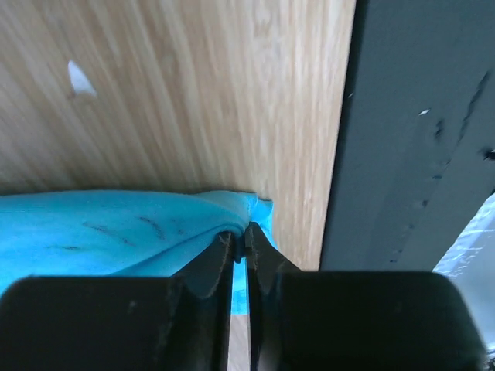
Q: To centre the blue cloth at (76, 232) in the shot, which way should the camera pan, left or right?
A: Left.
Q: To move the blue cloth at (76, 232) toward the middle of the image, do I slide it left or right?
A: Right.
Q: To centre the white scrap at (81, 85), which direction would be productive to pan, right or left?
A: Left.
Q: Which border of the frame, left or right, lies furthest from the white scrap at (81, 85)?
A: Right.
